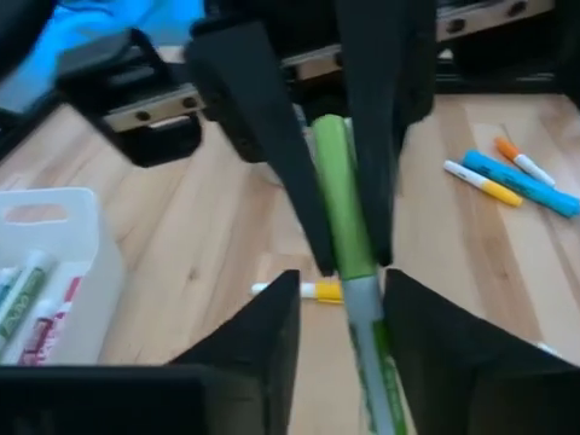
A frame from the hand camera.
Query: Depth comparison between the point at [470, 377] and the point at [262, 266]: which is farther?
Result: The point at [262, 266]
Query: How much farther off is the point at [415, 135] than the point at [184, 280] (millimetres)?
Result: 128 mm
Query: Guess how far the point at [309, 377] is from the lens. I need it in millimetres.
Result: 274 mm
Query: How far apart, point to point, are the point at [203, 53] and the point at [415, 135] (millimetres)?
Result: 393 mm
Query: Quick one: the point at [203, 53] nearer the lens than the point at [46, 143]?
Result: Yes
